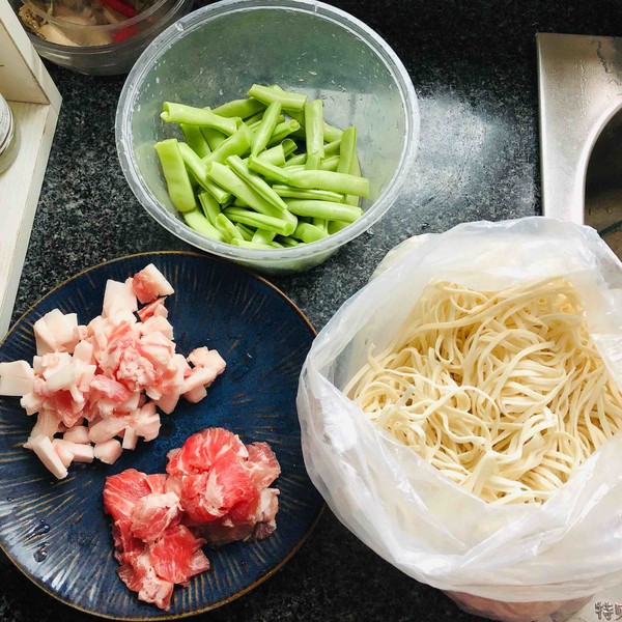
**Question:** From this vantage point, how far off is the white fatty pork cube at pixel column 48, row 456? Use a full sentence.
**Answer:** Judging by eye, the white fatty pork cube at pixel column 48, row 456 is 709 mm from the camera.

**Question:** Along the viewing direction, how far away is the raw red meat chunk? Use a full sentence.
**Answer:** The raw red meat chunk is at a depth of 703 mm.

**Question:** What is the length of the green bean at pixel column 331, row 181 at its widest or tallest, whichever is longer? Use a full sentence.
**Answer:** Lengthwise, the green bean at pixel column 331, row 181 comes in at around 53 mm.

**Question:** Does the diced pork fat at pixel column 119, row 302 fit in 40 mm of space side to side?
**Answer:** yes

